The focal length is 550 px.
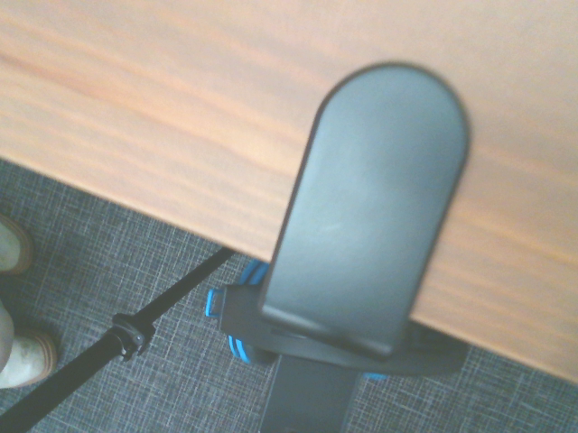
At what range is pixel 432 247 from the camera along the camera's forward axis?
0.144 metres

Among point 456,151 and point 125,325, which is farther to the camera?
point 125,325

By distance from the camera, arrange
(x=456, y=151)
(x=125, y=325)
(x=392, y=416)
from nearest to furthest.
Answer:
(x=456, y=151) < (x=125, y=325) < (x=392, y=416)

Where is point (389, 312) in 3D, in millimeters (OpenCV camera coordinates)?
(26, 26, 144)

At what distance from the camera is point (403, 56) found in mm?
145

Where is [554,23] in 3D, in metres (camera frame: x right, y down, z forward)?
(0.067, -0.048, 0.140)

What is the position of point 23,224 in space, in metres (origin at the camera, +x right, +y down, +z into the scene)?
(-0.459, 0.022, 0.953)

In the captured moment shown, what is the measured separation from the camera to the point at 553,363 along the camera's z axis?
0.146m

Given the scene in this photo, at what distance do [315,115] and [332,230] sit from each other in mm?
32

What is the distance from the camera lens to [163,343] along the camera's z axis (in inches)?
36.16

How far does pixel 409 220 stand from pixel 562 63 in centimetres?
5.5

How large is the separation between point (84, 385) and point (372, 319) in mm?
923

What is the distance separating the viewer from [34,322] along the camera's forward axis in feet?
3.140

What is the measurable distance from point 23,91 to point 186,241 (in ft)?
2.490

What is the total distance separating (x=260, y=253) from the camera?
0.154 meters

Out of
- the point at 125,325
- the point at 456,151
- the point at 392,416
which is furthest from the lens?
the point at 392,416

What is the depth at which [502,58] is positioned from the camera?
0.467 feet

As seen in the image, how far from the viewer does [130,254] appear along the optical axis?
0.926 meters

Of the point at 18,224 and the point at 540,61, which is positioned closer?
the point at 540,61

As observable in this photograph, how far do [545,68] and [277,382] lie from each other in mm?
180

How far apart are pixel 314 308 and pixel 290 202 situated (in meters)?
0.029

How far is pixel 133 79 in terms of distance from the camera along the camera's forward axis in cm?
15.6

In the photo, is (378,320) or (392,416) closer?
(378,320)
